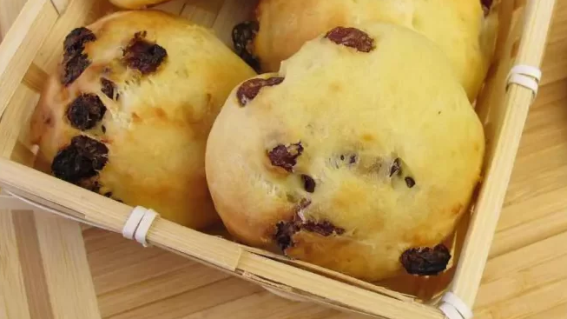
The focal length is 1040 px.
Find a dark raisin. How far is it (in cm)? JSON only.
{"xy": [79, 160], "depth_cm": 27.3}
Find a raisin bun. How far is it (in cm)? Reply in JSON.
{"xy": [350, 154], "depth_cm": 25.0}
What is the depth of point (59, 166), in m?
0.274
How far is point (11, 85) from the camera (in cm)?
27.9
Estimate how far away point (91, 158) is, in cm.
27.4
